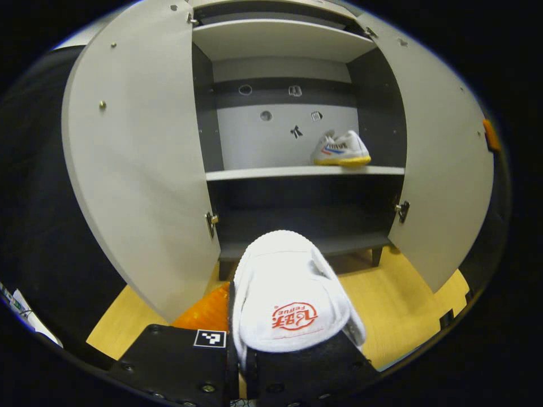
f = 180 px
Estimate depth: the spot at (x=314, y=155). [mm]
440
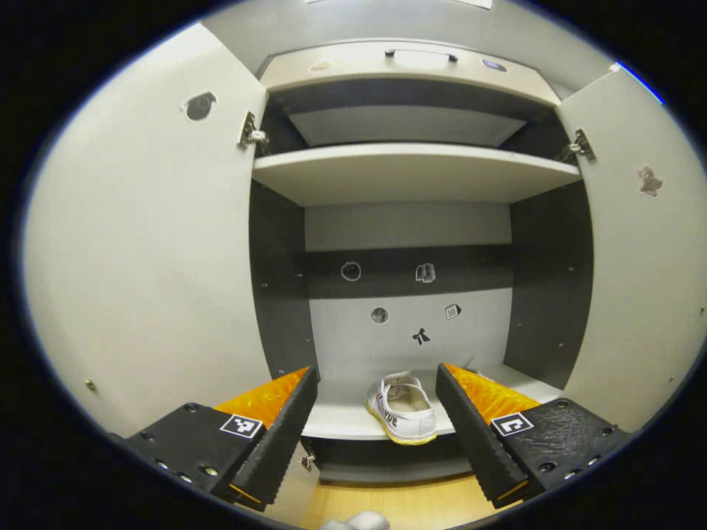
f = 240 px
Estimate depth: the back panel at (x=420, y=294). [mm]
494
